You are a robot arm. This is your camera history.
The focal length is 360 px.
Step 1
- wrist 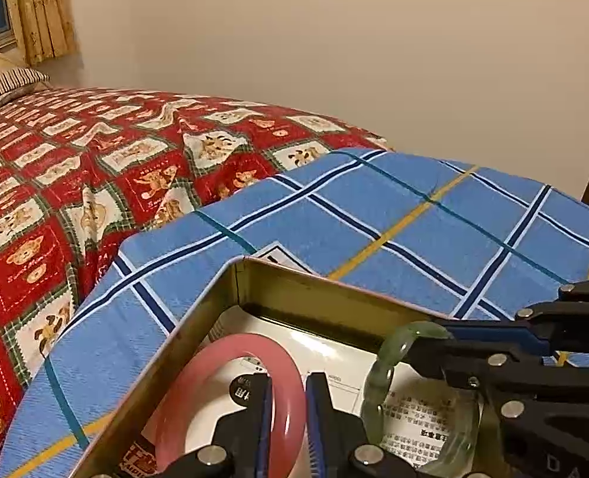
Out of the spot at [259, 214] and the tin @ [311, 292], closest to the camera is the tin @ [311, 292].
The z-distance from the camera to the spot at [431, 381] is 17.0 centimetres.
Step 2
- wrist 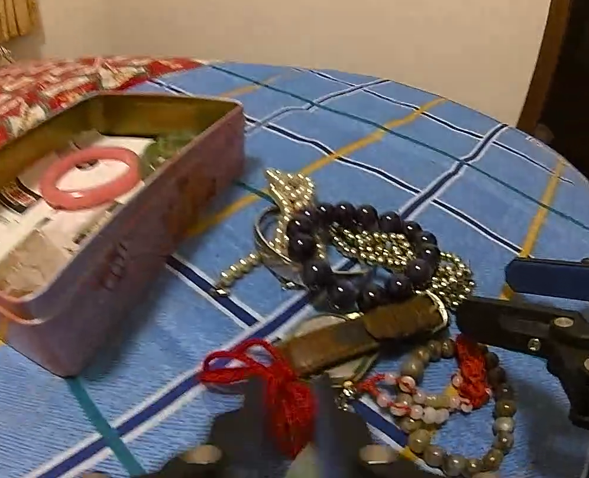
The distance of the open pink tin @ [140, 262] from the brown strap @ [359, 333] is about 10.1 centimetres.
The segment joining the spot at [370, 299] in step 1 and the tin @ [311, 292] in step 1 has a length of 3.2 centimetres.
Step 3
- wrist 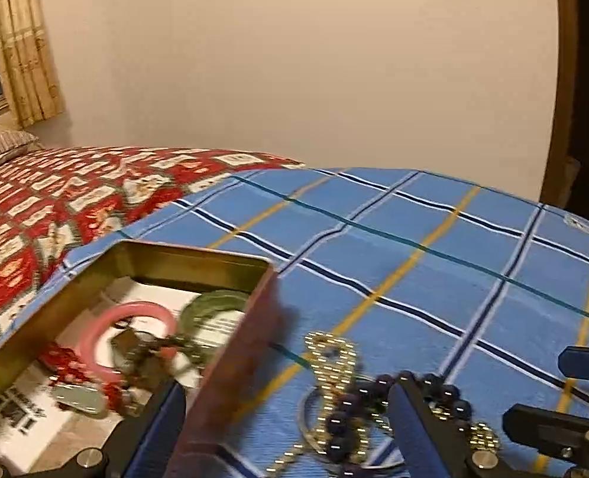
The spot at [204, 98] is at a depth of 170.9 centimetres.
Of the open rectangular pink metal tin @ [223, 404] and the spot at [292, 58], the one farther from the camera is the spot at [292, 58].
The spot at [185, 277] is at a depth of 27.5 centimetres.
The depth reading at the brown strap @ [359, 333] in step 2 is 13.9 centimetres.
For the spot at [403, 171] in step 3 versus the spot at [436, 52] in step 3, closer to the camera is the spot at [403, 171] in step 3.
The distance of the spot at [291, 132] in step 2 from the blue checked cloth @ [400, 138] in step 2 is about 9.7 centimetres.
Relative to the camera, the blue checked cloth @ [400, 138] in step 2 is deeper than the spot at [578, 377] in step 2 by 23.5 centimetres.
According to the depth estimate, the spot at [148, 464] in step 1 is 12.6 centimetres from the camera.
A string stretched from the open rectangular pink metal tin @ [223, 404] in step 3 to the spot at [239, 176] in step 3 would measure 32.2 centimetres.
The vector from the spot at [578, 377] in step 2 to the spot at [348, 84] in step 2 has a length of 40.1 centimetres.
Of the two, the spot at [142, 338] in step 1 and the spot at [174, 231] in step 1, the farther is the spot at [174, 231] in step 1.
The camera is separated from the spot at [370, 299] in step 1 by 17.2 centimetres.
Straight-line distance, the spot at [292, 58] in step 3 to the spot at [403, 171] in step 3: 113.3 centimetres.
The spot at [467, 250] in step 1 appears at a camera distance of 25.7 centimetres.
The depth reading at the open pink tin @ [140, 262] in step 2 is 15.6 centimetres.
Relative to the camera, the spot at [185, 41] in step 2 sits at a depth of 157.9 centimetres.
